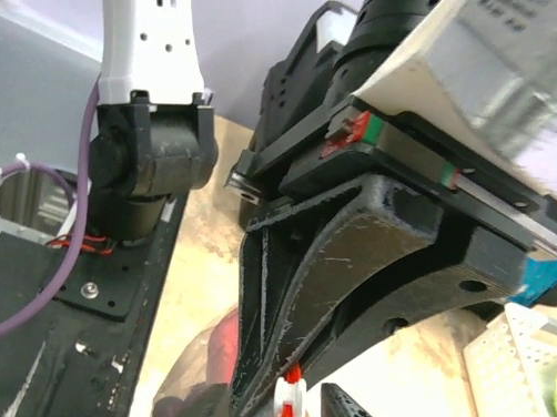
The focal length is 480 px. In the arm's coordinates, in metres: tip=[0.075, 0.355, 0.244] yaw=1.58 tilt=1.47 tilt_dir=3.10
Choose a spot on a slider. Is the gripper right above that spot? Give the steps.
Slider: pixel (290, 390)
Where the gripper would land: (273, 390)
Error right in the image ≈ 0.017 m
Error up in the image ≈ 0.014 m
Image right, in the arm's axes = (cos(yaw), sin(yaw)) = (cos(1.58), sin(1.58)) = (-0.009, 1.000)
Image up, in the arm's axes = (-sin(yaw), cos(yaw)) = (-1.000, -0.009)
Move = error right · image right + error up · image up = 0.017 · (-0.009, 1.000) + 0.014 · (-1.000, -0.009) = (-0.014, 0.017) m
Target = tip + move = (0.075, 0.355) + (-0.014, 0.017) = (0.061, 0.372) m
Length of the move = √((-0.014)² + 0.017²) = 0.022 m
Lined up (within 0.02 m)? 0.022 ≥ 0.02, so no
